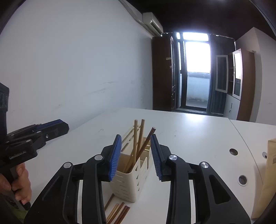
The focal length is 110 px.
Measured from the camera, the closer of the spot at pixel (217, 110) and the spot at pixel (80, 119) is the spot at pixel (80, 119).
distance from the spot at pixel (164, 25) to the spot at pixel (80, 119) is roughly 289 centimeters
Out of the spot at pixel (182, 140) and the spot at pixel (164, 25), closest to the camera is the spot at pixel (182, 140).
Along the camera's viewing axis, the spot at pixel (160, 154) is 9 centimeters out.
Along the camera's viewing axis, the spot at pixel (204, 150) is 41 centimeters out.
